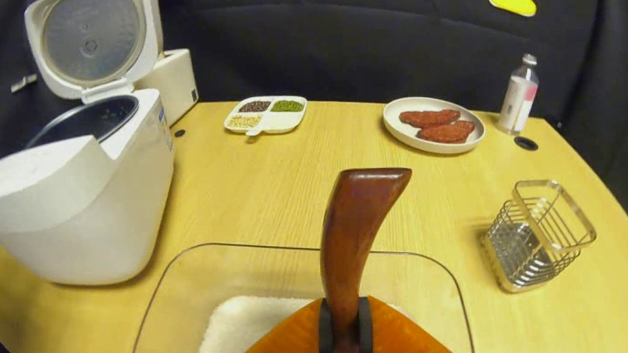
[request] What's the depth to pixel 459,308 in m?
[reply] Around 0.233 meters
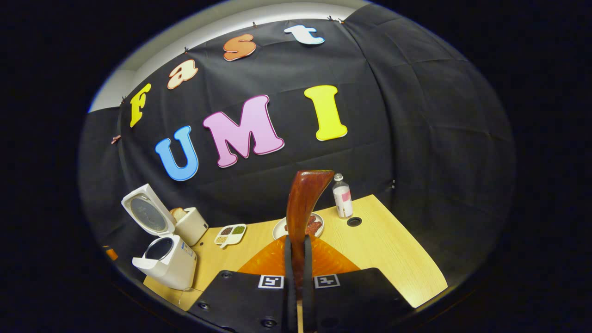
[request] What's the depth to pixel 396,211 in m?
[reply] Around 0.718 meters
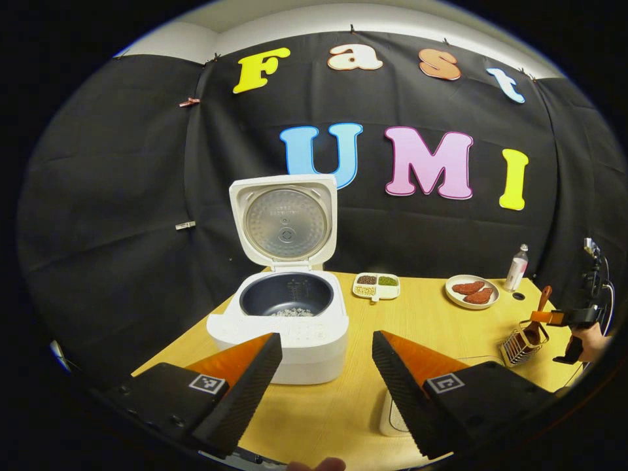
[request] What's the depth to pixel 226,199 in m?
[reply] Around 0.917 meters
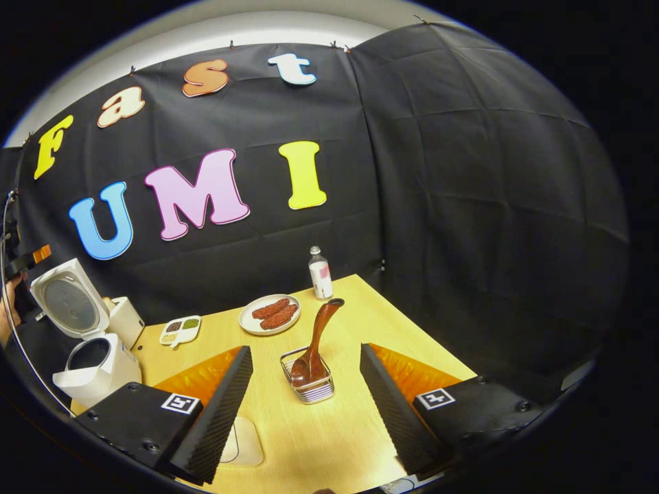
[request] What's the depth to pixel 284,193 in m?
[reply] Around 0.801 meters
